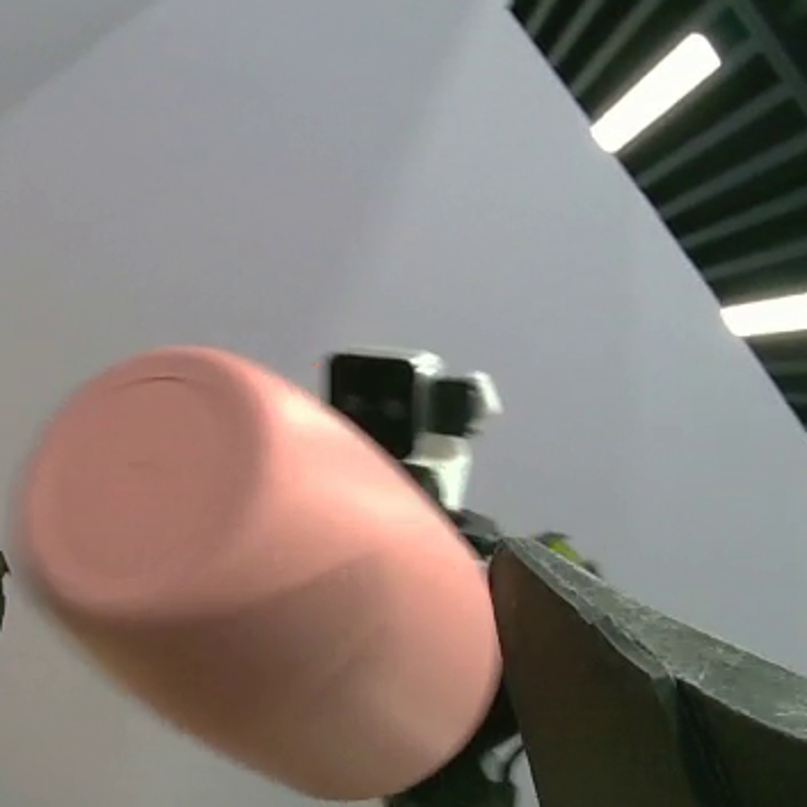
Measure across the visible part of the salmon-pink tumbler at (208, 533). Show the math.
True size ~ 10.9 cm
Edges: (56, 419), (471, 730)
Apparent size = sqrt((471 - 56)**2 + (730 - 419)**2) = 519 px
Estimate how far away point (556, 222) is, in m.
0.866
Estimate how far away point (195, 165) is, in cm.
89.4
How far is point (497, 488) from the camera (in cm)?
88.9
